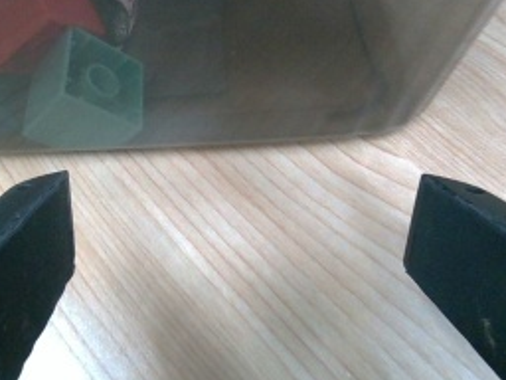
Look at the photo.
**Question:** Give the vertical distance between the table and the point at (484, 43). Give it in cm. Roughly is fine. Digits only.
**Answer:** 0

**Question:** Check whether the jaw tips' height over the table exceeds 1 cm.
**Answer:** yes

